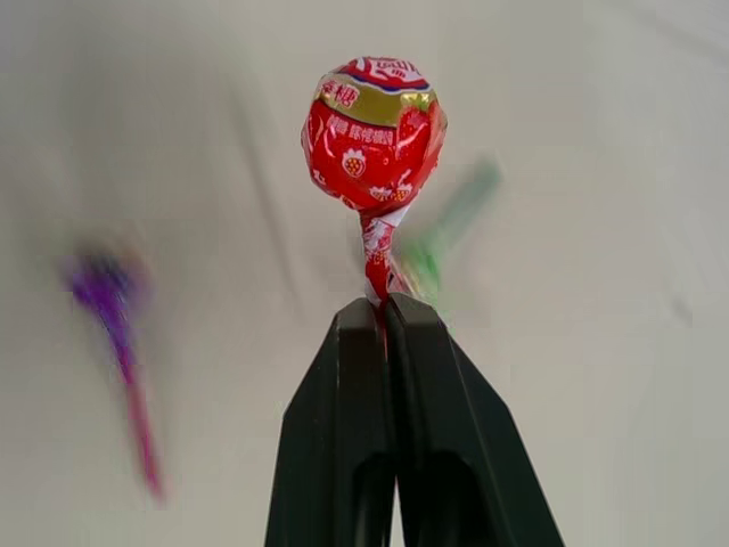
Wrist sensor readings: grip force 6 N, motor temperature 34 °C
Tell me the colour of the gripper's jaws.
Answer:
The gripper's jaws are black.
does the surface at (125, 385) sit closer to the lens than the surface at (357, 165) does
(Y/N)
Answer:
N.
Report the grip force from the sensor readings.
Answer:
6 N
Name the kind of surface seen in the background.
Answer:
A plain, off-white surface
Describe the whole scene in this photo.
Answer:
A dark gripper holds a lollipop in a shiny red wrapper with strawberry pictures on it. Behind it, out of focus on a pale surface, are a purple object with a pink stick on the left and a blurry green object partly hidden behind the lollipop.
